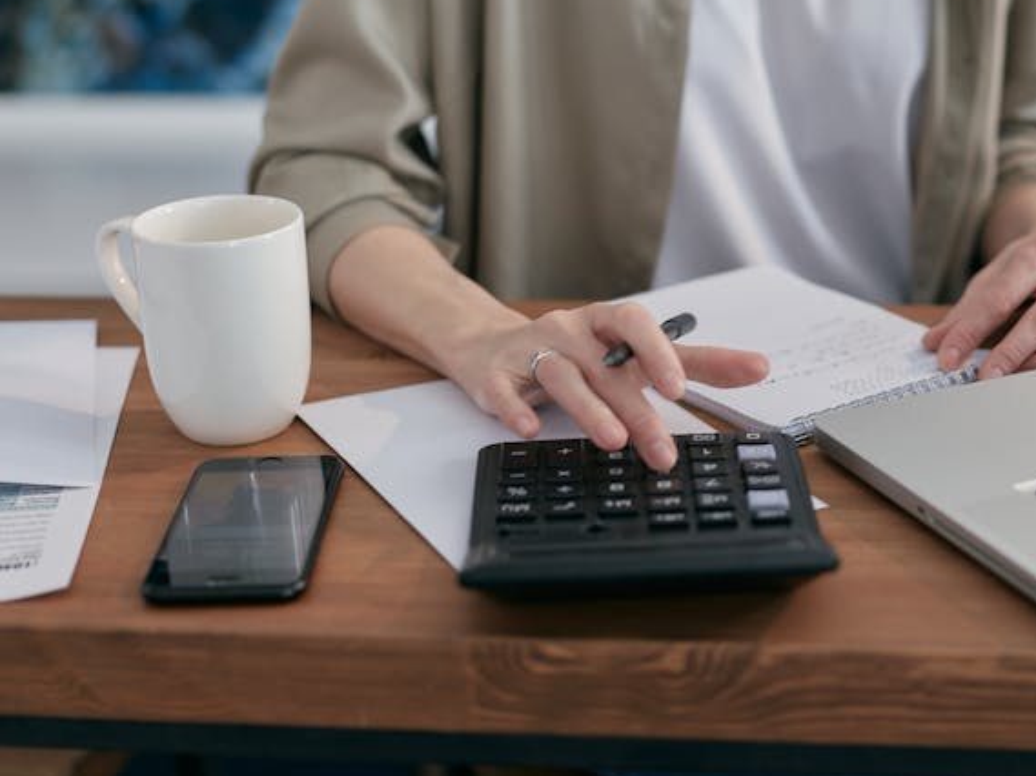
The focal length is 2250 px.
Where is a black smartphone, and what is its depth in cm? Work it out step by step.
Position in the image: (244, 530)
Endpoints: (144, 596), (341, 465)
Apparent size = sqrt((341 - 144)^2 + (596 - 465)^2) = 237 px
True size: about 10.6 cm
Depth = focal length * true size / apparent size = 2250 * 10.6 / 237 = 100.6 cm
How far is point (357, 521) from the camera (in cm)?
103.0
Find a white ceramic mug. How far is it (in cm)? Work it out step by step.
Position in the image: (217, 310)
Endpoints: (184, 201), (257, 439)
Apparent size = sqrt((257 - 184)^2 + (439 - 201)^2) = 249 px
True size: about 12.1 cm
Depth = focal length * true size / apparent size = 2250 * 12.1 / 249 = 109.3 cm
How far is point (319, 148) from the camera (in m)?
1.387
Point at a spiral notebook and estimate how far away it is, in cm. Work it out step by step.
Position in the image: (802, 347)
Endpoints: (634, 299), (969, 379)
Apparent size = sqrt((969 - 634)^2 + (379 - 299)^2) = 344 px
True size: about 18.9 cm
Depth = focal length * true size / apparent size = 2250 * 18.9 / 344 = 123.6 cm
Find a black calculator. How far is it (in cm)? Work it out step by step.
Position in the image: (643, 518)
Endpoints: (472, 521), (814, 514)
Apparent size = sqrt((814 - 472)^2 + (521 - 514)^2) = 342 px
True size: about 14.8 cm
Depth = focal length * true size / apparent size = 2250 * 14.8 / 342 = 97.4 cm
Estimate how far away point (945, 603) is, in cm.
95.9
